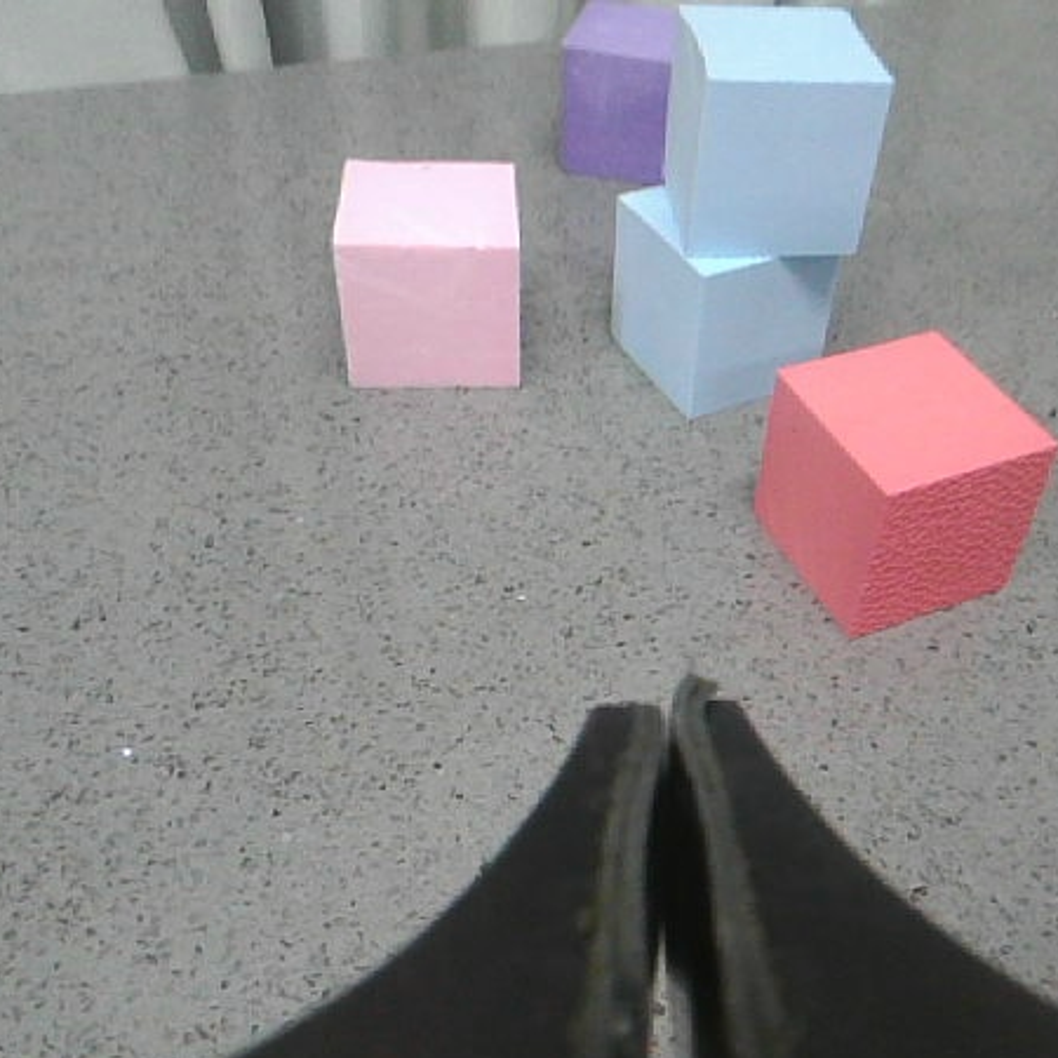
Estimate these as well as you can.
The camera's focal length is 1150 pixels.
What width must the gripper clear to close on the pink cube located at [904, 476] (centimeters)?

9.1

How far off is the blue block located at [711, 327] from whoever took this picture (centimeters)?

39.9

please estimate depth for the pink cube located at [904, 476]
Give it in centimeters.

31.7

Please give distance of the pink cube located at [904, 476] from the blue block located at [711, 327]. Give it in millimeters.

110

